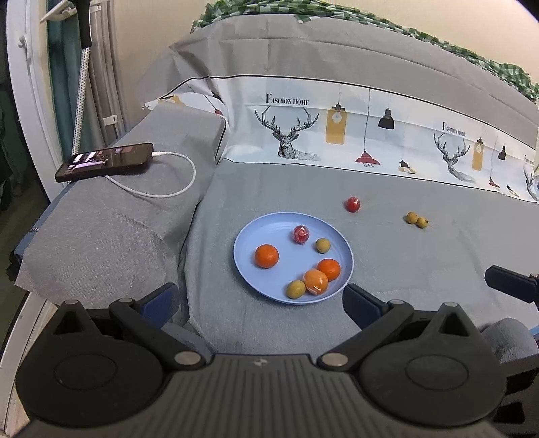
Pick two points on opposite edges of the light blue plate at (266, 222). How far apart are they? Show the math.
True size ≈ 19.8 cm
Edges: (233, 258), (353, 258)
Size in pixels = 353 − 233 = 120 px
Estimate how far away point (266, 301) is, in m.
0.358
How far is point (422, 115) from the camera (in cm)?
65.4
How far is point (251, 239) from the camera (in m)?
0.436
